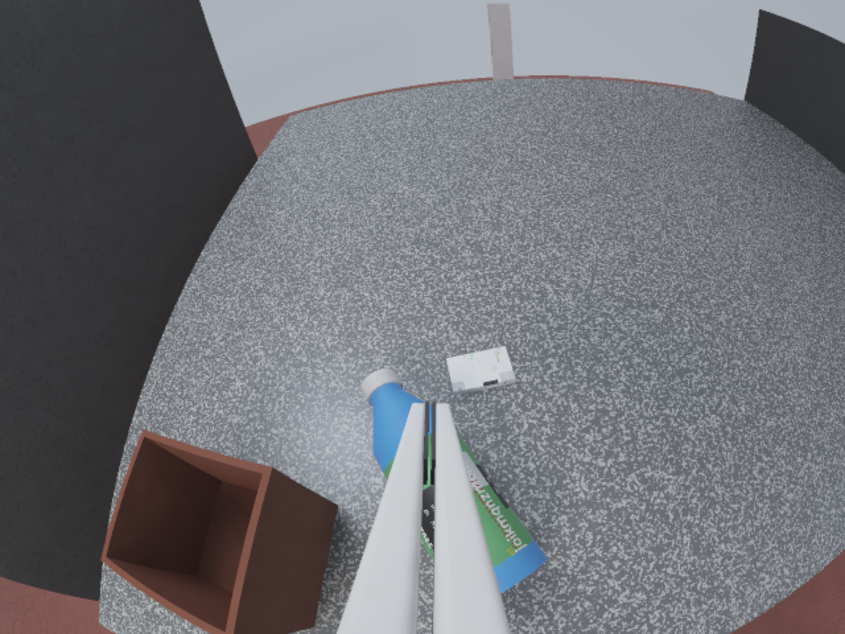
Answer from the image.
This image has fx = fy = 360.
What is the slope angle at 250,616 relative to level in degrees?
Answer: 90 deg
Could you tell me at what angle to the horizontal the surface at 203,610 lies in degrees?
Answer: 90 deg
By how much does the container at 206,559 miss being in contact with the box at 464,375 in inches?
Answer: 5 inches
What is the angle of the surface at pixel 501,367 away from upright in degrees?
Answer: 90 deg
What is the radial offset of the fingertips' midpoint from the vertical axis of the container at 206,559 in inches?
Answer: 6 inches
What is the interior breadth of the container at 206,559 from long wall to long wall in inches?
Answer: 4 inches
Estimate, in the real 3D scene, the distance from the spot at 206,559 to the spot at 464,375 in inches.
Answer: 11 inches
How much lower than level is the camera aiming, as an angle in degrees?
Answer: 50 deg
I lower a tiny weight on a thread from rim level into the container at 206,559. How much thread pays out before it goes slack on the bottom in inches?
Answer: 4 inches
